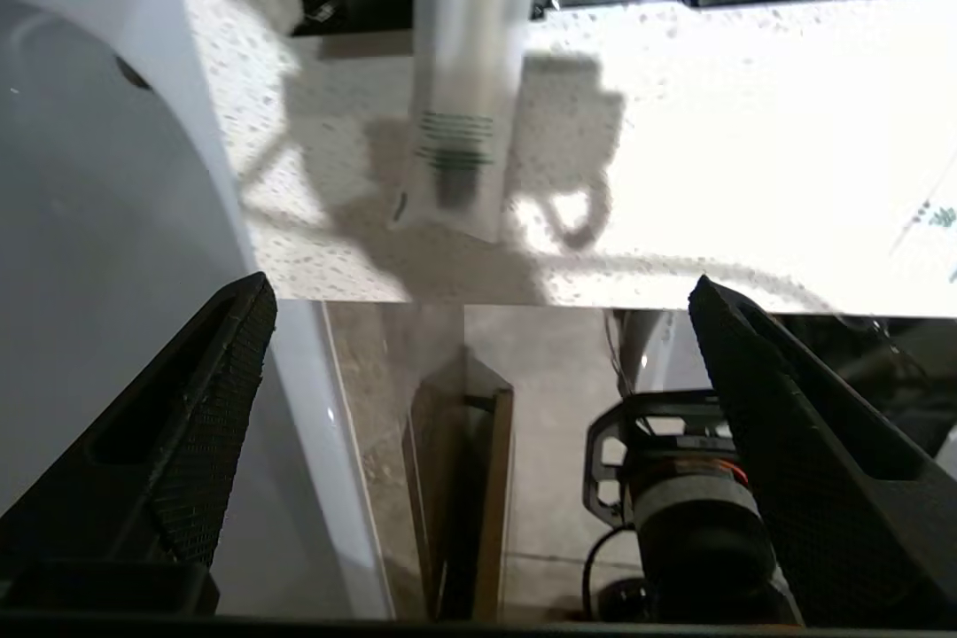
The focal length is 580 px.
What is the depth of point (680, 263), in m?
0.271
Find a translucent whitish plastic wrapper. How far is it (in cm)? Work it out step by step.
Location: (469, 32)
Endpoints: (411, 106), (512, 121)
Size in pixels = √((512 - 411)² + (121 - 106)²) = 102 px
Actual size ≈ 3.5 cm
Depth = focal length × actual size / size in pixels = 580 × 3.5 / 102 = 19.9 cm
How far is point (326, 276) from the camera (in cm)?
31.1
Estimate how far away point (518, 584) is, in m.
1.624
